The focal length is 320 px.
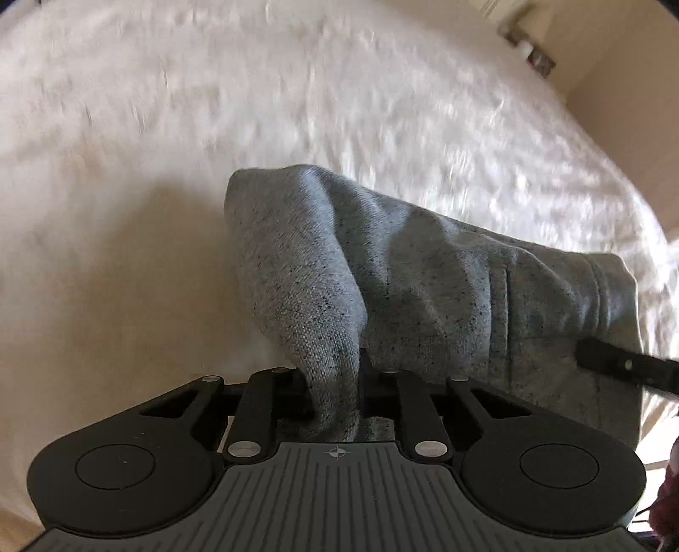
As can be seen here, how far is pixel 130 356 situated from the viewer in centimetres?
17.5

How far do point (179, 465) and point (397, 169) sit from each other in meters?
0.335

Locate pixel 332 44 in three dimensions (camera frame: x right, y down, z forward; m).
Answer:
(-0.009, -0.404, 0.420)

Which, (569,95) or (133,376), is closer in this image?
(133,376)

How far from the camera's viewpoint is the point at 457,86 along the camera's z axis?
0.519 meters

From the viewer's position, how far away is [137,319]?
0.608ft

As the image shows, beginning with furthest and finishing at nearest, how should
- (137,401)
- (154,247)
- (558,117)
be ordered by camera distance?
(558,117) > (154,247) > (137,401)

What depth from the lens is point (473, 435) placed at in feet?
0.228

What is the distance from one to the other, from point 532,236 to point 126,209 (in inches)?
19.08

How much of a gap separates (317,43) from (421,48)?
329 millimetres

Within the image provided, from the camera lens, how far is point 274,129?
293mm

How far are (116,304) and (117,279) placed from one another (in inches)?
0.75

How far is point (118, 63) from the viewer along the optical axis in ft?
0.852

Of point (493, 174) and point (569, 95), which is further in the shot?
point (569, 95)

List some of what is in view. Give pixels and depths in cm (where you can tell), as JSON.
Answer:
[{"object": "grey pants", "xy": [403, 271]}, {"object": "white-covered bed", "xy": [212, 128], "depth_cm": 26.7}]

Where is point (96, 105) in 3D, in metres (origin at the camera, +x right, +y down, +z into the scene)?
(-0.264, -0.196, 0.228)

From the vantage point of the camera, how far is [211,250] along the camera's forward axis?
223 millimetres

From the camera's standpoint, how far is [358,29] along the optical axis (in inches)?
19.57
